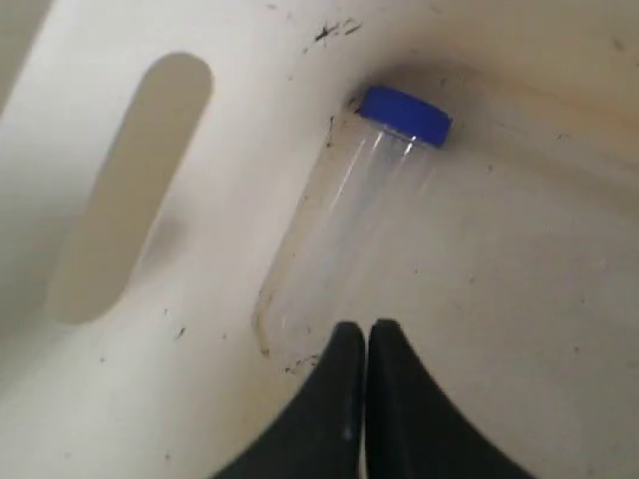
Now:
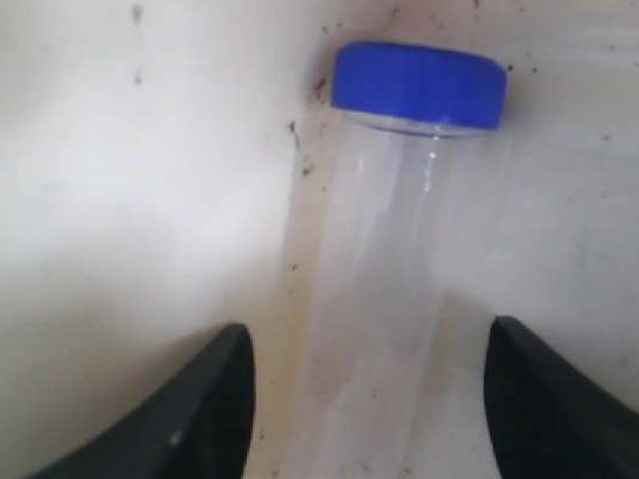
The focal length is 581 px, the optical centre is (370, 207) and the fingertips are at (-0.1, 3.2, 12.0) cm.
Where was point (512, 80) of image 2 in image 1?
[455, 123]
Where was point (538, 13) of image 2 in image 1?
[473, 94]
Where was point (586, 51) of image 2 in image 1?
[490, 122]
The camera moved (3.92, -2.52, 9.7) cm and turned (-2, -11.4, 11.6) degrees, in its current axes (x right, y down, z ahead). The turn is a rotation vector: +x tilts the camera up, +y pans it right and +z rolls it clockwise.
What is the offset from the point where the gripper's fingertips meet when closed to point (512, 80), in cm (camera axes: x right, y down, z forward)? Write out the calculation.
Match in image 1: (455, 123)
Lens distortion: small
With the camera's turn undone = (455, 123) rotated by (2, 11.4, -11.6) degrees = (556, 69)
Parallax in x = 556 - 512 = 44 px
Pixels from centre = 556 - 370 = 186 px
Depth = (focal length * move right - pixels from centre * move ahead) / parallax = (581 * 3.92 - 186 * 9.7) / 44 = (2277.52 - 1804.2) / 44 = 473.32 / 44 = 10.8 cm
Right of the camera = (x - centre x) * depth / focal length = (512 - 370) * 10.8 / 581 = 2.6 cm
Down from the camera = (y - centre y) * depth / focal length = (80 - 207) * 10.8 / 581 = -2.4 cm
Offset = (right, down, depth) - fingertips = (2.6, -2.4, 10.8) - (-0.1, 3.2, 12.0) = (2.7, -5.6, -1.2) cm
If I closed now, would that point be between the fingertips? no
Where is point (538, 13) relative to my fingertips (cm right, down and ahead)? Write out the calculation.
Match in image 1: (473, 94)
Lens distortion: small
With the camera's turn undone = (473, 94) rotated by (2, 11.4, -11.6) degrees = (570, 34)
Parallax in x = 570 - 538 = 32 px
Pixels from centre = 570 - 370 = 200 px
Depth = (focal length * move right - pixels from centre * move ahead) / parallax = (581 * 3.92 - 200 * 9.7) / 32 = (2277.52 - 1940) / 32 = 337.52 / 32 = 10.5 cm
Right of the camera = (x - centre x) * depth / focal length = (538 - 370) * 10.5 / 581 = 3.0 cm
Down from the camera = (y - centre y) * depth / focal length = (13 - 207) * 10.5 / 581 = -3.5 cm
Offset = (right, down, depth) - fingertips = (3.0, -3.5, 10.5) - (-0.1, 3.2, 12.0) = (3.1, -6.7, -1.5) cm
If I closed now, would that point be between the fingertips? no
